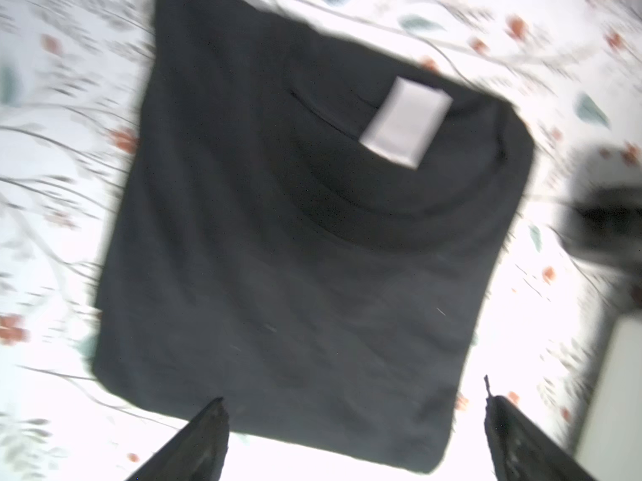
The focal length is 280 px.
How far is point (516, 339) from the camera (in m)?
0.209
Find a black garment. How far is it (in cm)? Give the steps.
Location: (299, 263)
Edges: (256, 434), (353, 43)
Span in the image = √((353 − 256)² + (434 − 43)²) = 403 px
True span ≈ 23.5 cm
Distance = focal length × true span ÷ span in the image = 280 × 23.5 ÷ 403 = 16.3 cm
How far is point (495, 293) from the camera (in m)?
0.206
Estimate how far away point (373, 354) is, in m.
0.177
